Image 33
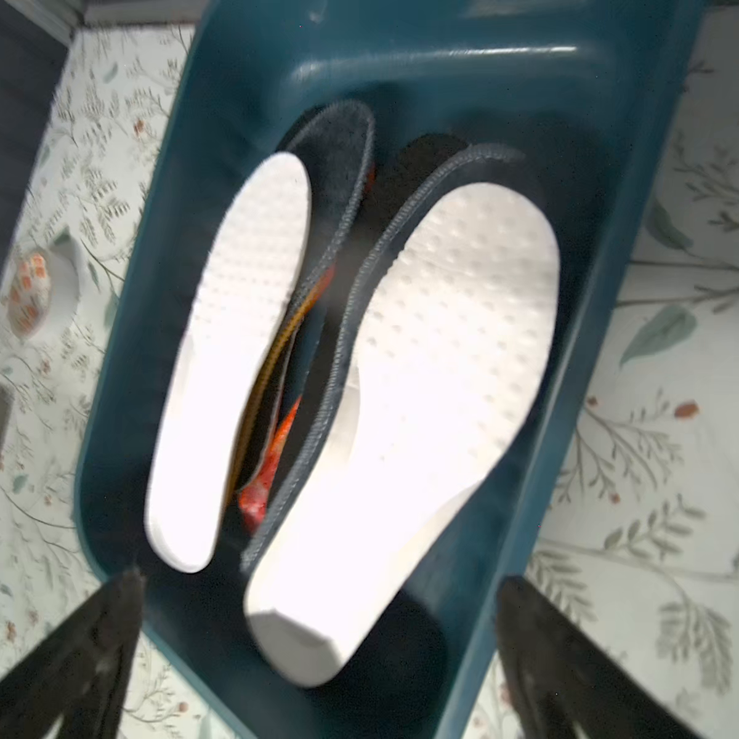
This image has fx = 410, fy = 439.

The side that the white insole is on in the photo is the left.
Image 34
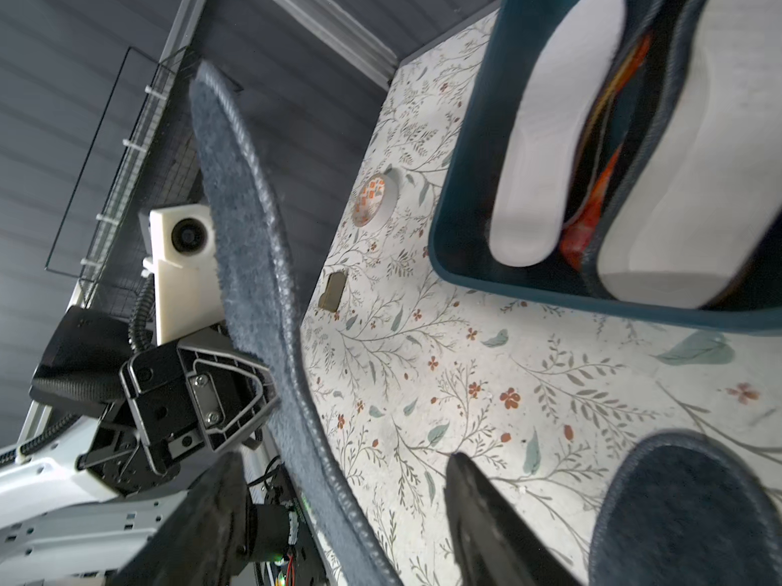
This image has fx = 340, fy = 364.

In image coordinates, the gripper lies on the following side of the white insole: left.
